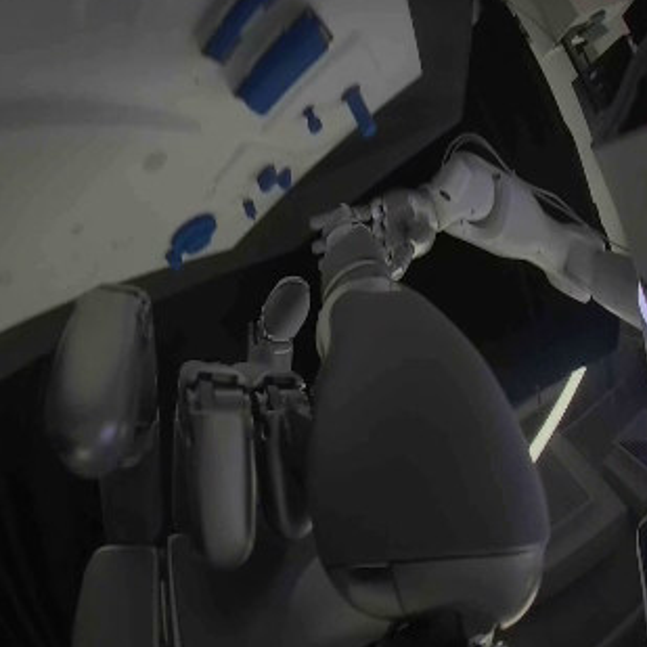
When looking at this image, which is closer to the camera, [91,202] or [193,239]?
[91,202]

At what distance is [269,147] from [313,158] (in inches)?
3.81

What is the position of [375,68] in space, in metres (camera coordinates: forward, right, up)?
(0.234, 0.053, 0.202)

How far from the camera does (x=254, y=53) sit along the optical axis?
0.14m

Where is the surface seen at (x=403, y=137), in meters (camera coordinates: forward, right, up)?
(0.497, 0.157, 0.293)

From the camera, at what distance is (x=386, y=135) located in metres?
0.44

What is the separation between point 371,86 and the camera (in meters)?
0.26

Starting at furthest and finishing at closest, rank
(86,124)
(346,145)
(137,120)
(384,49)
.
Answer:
(346,145), (384,49), (137,120), (86,124)

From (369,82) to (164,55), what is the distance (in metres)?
0.21

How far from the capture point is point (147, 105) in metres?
0.13

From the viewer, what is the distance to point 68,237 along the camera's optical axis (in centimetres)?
15.1

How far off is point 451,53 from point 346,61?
190 millimetres

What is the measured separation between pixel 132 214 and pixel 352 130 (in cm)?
28.6

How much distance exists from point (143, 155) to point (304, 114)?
155mm

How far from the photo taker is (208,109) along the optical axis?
170 millimetres

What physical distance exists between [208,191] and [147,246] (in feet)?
0.28

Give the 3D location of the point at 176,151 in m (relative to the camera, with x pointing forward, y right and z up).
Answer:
(0.182, -0.110, 0.106)

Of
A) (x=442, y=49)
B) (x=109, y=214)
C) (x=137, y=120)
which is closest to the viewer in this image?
(x=137, y=120)

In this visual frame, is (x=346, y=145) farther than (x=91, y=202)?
Yes

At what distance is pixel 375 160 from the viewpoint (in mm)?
539

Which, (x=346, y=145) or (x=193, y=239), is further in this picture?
(x=346, y=145)

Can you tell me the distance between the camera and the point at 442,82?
35.1 cm

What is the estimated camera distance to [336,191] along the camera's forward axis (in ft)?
1.90
